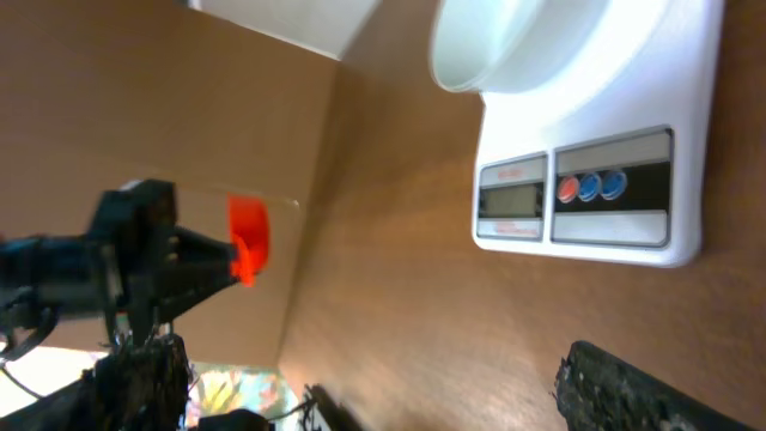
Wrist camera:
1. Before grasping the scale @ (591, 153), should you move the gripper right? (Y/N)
Y
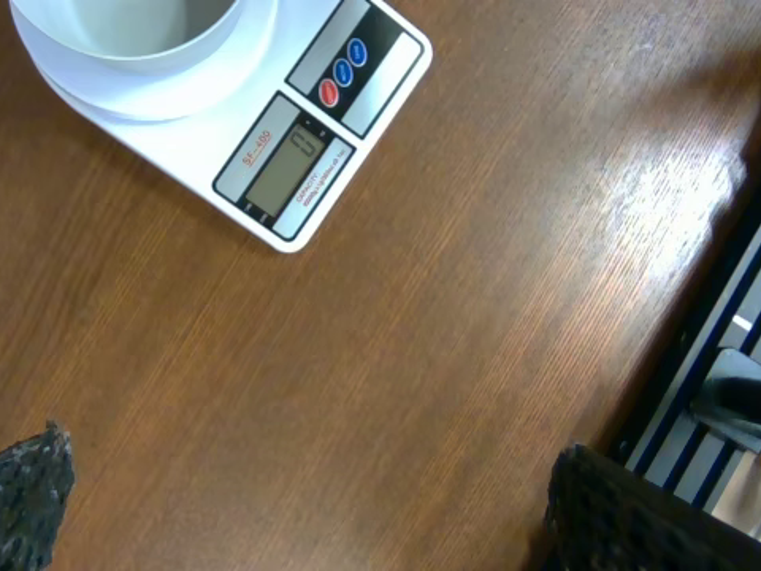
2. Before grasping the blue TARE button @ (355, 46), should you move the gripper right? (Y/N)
Y
